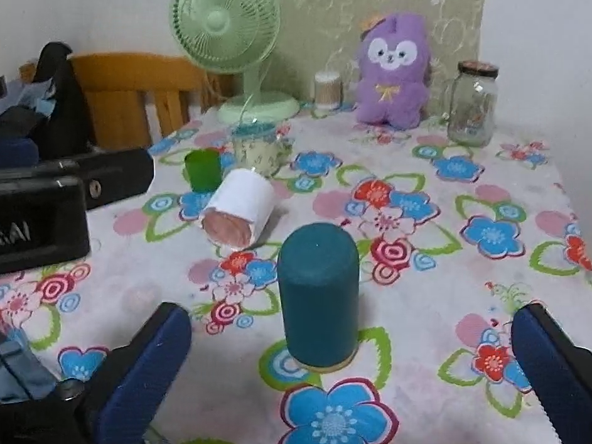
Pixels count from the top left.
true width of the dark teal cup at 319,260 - 2.0 inches
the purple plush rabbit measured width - 4.9 inches
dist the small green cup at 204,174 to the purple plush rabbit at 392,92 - 14.6 inches
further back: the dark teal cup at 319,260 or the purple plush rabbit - the purple plush rabbit
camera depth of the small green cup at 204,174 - 19.8 inches
